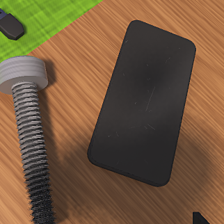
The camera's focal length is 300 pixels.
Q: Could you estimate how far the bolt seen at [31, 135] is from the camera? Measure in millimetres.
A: 213 millimetres
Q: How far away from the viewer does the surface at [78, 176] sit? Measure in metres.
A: 0.240 metres
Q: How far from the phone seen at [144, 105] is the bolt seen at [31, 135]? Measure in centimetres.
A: 10.2 centimetres
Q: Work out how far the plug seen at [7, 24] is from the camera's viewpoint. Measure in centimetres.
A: 25.5 centimetres
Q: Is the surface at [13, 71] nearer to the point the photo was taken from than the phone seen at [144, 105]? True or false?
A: true
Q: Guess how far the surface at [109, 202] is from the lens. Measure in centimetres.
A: 24.0 centimetres
